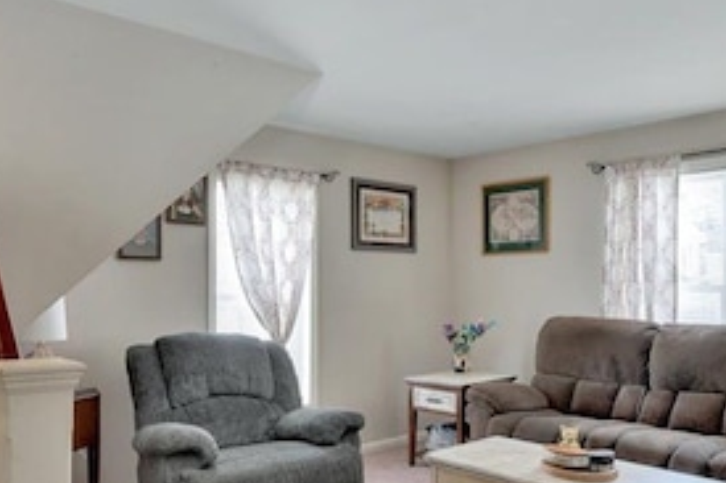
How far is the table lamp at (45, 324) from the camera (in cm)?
305.9
